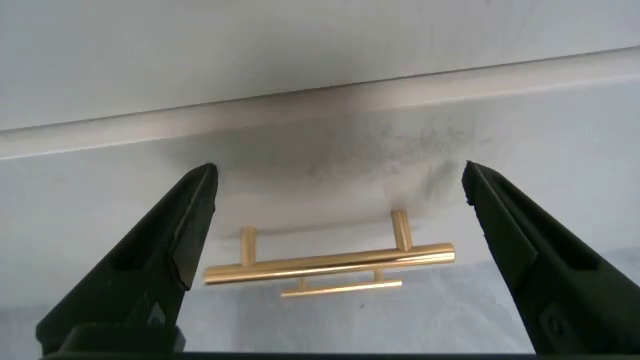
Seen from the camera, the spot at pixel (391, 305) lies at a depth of 60.4 cm.
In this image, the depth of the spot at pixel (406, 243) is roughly 22.1 cm.
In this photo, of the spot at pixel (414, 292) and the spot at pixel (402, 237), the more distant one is the spot at pixel (414, 292).
